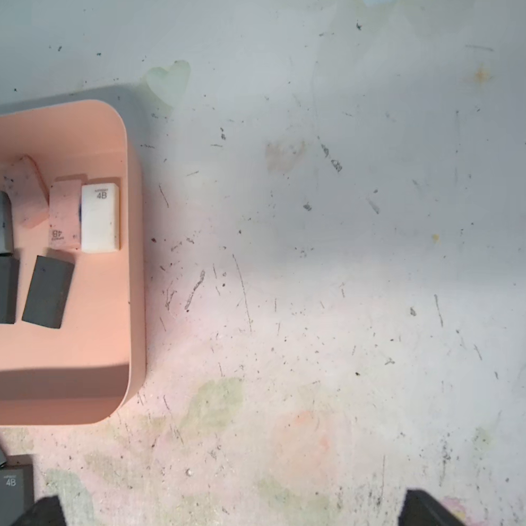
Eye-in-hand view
1. If the dark grey rectangular rubber eraser at pixel (54, 272) slid a bit leftward in the camera's view, would the room between it and the gripper become larger or smaller?
a) smaller
b) larger
b)
2. Suppose a robot drags the dark grey rectangular rubber eraser at pixel (54, 272) a little to the left. Relative to the image, is that away from the centre or toward the centre?
a) away from the centre
b) toward the centre
a)
3. From which side should air be blown at the shallow salmon-pink plastic storage box at pixel (40, 376) to move it away from the photo's middle, left or right?
a) right
b) left
a)
